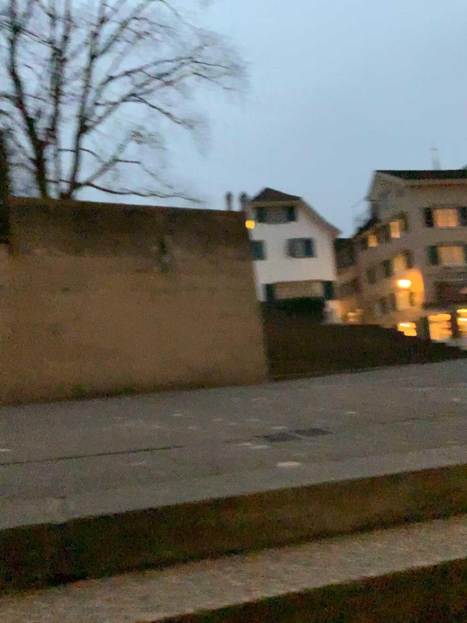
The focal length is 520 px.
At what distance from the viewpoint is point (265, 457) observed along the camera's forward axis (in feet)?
7.25

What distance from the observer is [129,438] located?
3.46 metres

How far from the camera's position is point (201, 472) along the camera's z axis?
193 cm

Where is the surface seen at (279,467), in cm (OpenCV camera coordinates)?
(17, 58, 187)

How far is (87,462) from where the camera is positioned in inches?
107

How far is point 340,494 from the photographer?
1682 millimetres

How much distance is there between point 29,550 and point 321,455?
3.72 ft

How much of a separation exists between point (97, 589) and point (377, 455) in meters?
1.10

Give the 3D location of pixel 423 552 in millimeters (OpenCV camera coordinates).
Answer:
(526, 682, 1433)

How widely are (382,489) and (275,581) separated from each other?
560mm

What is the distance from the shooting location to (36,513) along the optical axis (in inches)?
58.8

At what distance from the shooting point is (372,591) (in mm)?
1382

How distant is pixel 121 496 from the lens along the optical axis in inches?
62.0

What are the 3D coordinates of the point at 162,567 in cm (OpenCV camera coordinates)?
(-20, 74, 147)

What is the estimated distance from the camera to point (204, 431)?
3.64 metres
